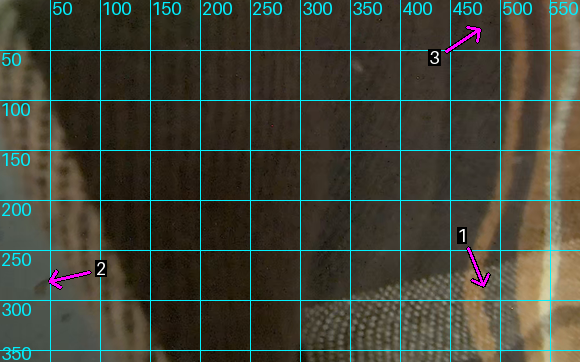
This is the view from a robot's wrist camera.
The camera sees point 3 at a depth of 0.096 m.
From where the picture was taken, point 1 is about 0.117 m away.
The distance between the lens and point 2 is 0.091 m.
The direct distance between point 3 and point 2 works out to 0.118 m.
